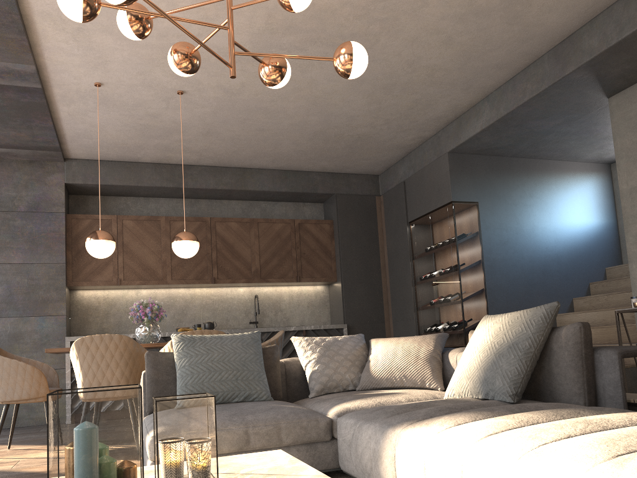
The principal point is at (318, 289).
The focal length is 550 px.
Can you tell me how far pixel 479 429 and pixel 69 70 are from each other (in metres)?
4.42

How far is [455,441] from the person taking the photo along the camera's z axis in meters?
1.70

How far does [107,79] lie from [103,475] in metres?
4.36

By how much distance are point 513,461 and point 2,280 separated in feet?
20.2

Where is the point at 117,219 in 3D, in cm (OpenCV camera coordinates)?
(-246, -85, 671)

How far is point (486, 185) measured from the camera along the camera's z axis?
6302 millimetres

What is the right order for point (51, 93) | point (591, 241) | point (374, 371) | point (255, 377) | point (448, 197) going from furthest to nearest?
1. point (591, 241)
2. point (448, 197)
3. point (51, 93)
4. point (374, 371)
5. point (255, 377)

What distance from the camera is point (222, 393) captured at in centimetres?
294

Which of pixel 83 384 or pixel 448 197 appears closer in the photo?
pixel 83 384

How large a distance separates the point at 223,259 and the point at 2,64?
10.9 ft

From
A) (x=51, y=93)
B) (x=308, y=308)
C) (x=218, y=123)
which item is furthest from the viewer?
(x=308, y=308)

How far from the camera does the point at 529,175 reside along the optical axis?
6529 millimetres

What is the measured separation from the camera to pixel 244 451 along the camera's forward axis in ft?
8.15

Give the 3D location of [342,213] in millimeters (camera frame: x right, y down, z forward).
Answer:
(328, -1036, 7531)

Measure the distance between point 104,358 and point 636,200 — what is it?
4519 millimetres

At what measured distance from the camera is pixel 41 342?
6.14 meters

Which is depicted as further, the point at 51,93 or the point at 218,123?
the point at 218,123

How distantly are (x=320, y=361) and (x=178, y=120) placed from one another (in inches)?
136

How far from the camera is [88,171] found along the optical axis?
21.4ft

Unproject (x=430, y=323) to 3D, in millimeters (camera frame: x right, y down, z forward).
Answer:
(1353, 416, 6620)

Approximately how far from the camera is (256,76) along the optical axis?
4824 millimetres

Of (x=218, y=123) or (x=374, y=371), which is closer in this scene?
(x=374, y=371)

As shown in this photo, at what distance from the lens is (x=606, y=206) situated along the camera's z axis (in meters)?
6.88
